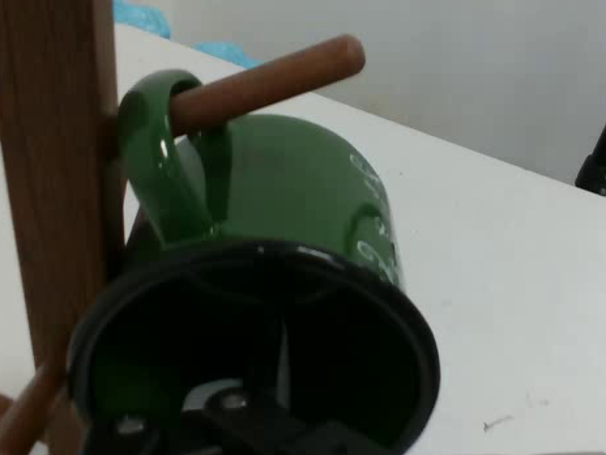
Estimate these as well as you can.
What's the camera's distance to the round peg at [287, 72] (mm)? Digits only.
172
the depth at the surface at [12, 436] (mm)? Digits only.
175
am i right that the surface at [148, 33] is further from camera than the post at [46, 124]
Yes.
